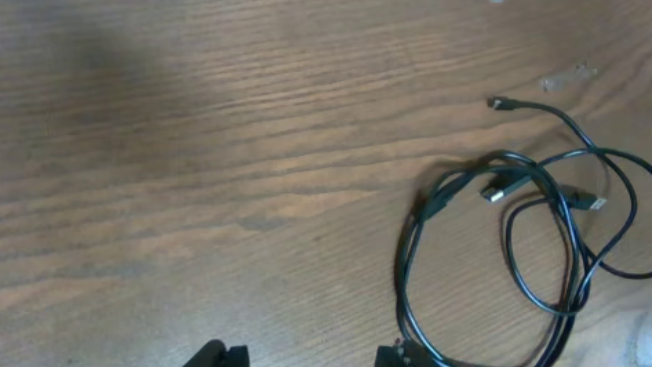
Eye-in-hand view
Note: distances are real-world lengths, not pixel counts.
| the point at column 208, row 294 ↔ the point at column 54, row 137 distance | 5.3 in |
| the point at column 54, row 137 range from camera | 10.5 in |
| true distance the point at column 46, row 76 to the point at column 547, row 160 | 15.3 in |
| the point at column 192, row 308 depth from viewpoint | 10.6 in |
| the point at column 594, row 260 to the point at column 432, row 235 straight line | 6.0 in |
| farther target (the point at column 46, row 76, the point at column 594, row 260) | the point at column 594, row 260 |
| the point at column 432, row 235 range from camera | 13.5 in |
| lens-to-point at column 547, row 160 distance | 15.6 in |
